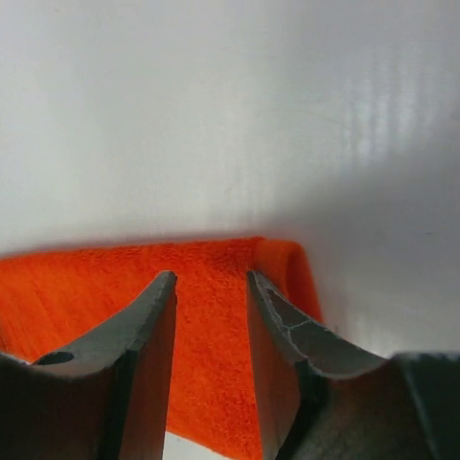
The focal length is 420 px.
Relative to where the hand is now, is the red-orange towel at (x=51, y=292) left or right?
A) left
B) right
A
In gripper-forward terms, how far away is the red-orange towel from the tips?
A) 7.2 cm
B) 3.4 cm
A
